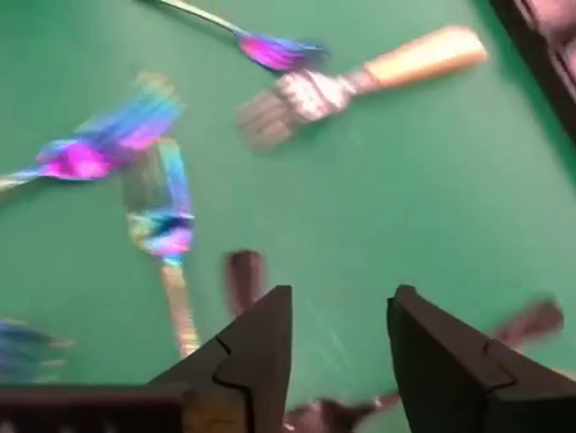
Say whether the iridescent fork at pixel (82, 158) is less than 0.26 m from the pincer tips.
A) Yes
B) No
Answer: A
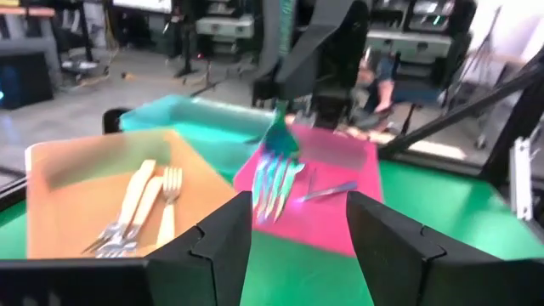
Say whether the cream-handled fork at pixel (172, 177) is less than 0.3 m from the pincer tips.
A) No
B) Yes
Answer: A
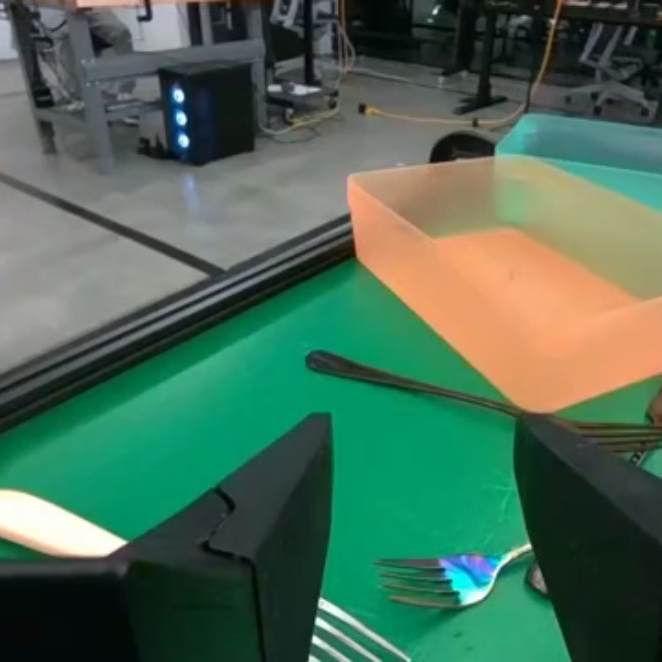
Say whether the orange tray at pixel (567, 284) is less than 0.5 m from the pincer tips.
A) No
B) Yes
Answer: B
